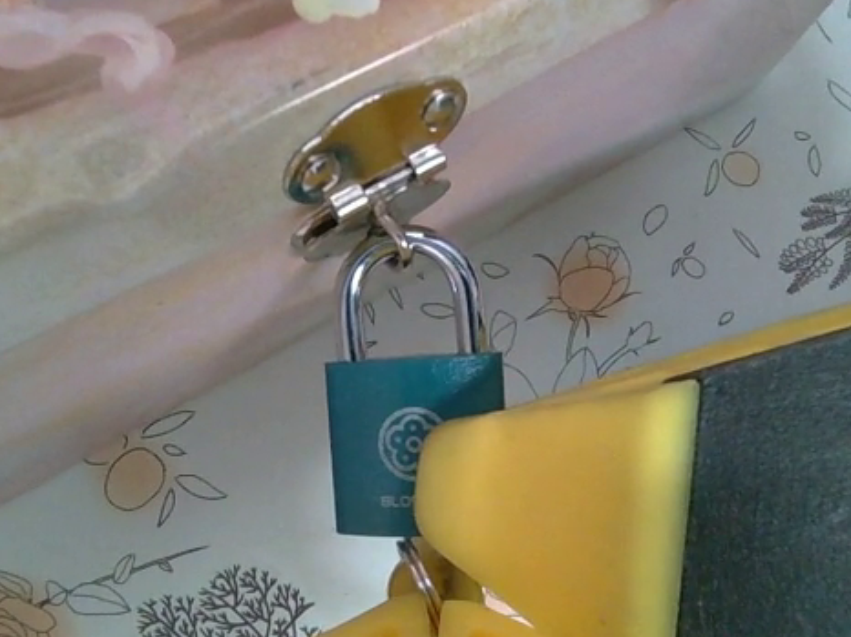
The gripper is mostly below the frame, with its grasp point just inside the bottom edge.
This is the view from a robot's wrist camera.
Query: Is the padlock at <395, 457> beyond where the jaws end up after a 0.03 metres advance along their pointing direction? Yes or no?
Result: no
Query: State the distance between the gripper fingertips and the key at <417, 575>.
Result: 0.8 centimetres, roughly.
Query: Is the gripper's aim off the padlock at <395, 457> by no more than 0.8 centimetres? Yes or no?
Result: no
